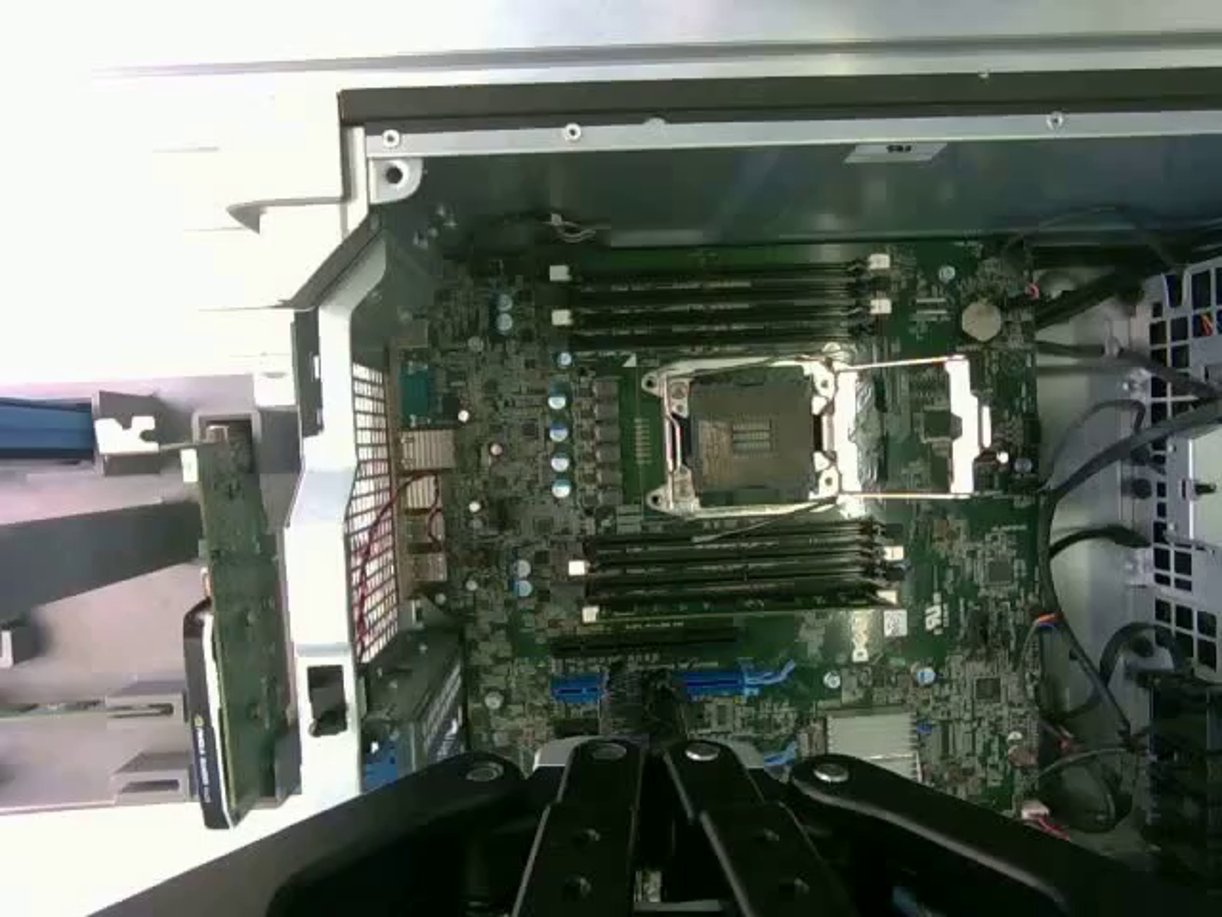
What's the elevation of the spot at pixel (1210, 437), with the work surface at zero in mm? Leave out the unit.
87
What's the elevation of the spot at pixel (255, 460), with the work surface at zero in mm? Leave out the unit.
38
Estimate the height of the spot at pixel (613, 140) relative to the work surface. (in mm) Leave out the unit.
161
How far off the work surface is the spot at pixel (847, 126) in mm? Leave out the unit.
162
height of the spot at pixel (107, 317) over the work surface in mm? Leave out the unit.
0
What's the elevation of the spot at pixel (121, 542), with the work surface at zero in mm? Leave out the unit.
57
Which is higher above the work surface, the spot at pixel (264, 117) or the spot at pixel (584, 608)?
spot at pixel (264, 117)
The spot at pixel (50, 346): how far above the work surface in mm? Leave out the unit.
0
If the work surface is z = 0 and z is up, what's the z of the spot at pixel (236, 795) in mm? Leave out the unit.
68
